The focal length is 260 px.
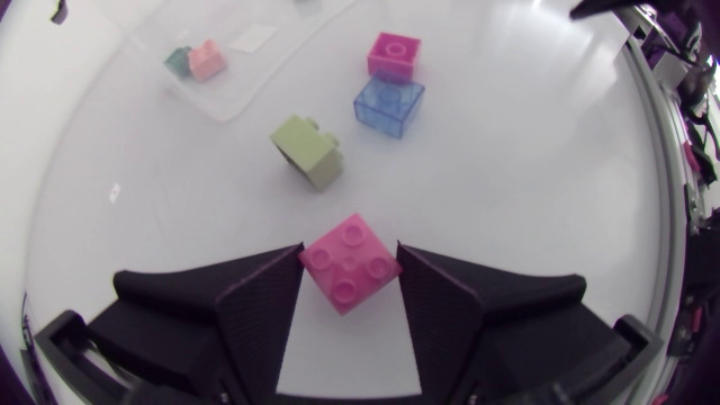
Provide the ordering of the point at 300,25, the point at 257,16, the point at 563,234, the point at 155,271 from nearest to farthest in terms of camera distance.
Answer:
1. the point at 563,234
2. the point at 155,271
3. the point at 300,25
4. the point at 257,16

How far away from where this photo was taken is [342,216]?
0.139 m

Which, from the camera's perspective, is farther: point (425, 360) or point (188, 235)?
point (188, 235)

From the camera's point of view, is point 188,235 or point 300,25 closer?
point 188,235

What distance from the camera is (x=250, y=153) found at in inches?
6.35

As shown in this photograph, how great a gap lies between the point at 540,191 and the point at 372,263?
0.120 m

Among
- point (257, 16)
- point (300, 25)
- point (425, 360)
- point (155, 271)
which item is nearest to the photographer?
point (425, 360)

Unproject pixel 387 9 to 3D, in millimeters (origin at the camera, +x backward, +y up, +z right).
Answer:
(-206, 171, 37)

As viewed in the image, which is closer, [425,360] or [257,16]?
[425,360]

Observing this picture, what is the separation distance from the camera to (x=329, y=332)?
117 mm

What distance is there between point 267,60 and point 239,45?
2.06 inches

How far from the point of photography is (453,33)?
0.186 meters

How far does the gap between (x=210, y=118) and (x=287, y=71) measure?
73mm

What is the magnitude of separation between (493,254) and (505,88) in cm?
12.5

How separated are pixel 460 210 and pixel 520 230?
4.1 centimetres

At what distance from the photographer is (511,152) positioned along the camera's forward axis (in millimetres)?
141

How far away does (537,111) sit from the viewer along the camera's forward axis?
0.490ft

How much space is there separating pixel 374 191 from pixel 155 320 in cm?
12.2

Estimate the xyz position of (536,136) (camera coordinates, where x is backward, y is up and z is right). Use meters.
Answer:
(-0.143, 0.033, 0.131)

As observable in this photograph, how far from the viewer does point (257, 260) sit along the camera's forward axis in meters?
0.074

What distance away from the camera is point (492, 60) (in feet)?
0.560

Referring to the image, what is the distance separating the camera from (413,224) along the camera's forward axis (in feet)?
0.437

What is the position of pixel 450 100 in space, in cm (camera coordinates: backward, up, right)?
(-15.9, 5.7, 6.9)
